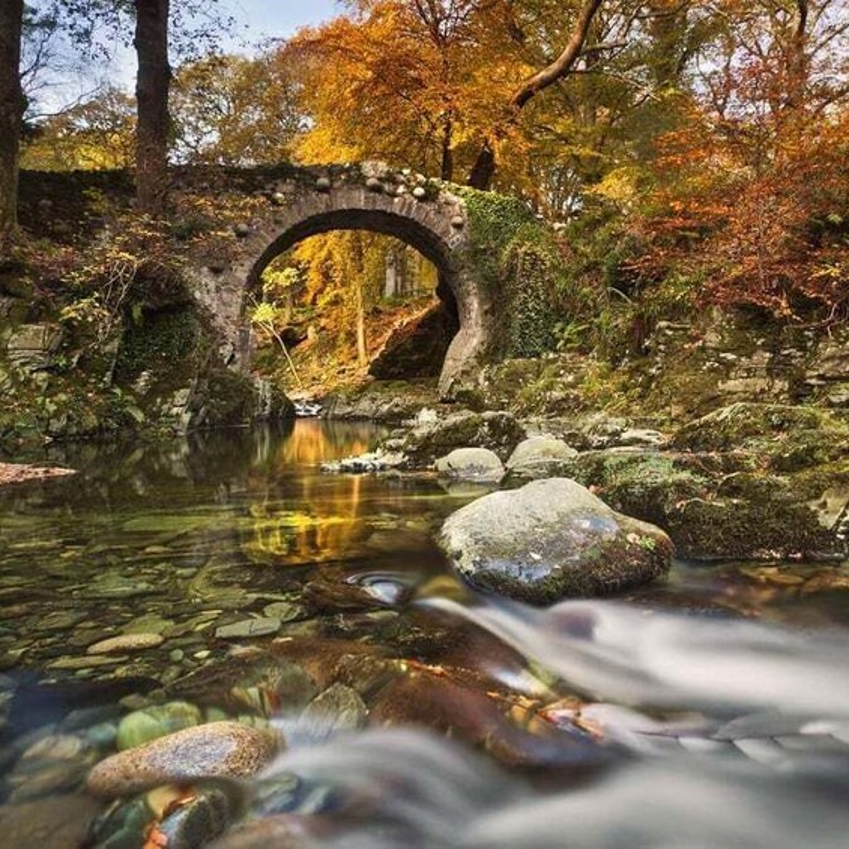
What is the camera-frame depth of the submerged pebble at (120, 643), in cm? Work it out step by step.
Opposite edges: (87, 649), (164, 638)
Physical size across the line of sight ≈ 31.8 cm
Size in the image = √((164 - 87)² + (649 - 638)²) = 78 px
Focal length ≈ 650 px
Depth = focal length · physical size / size in the image = 650 · 31.8 / 78 = 265.0 cm
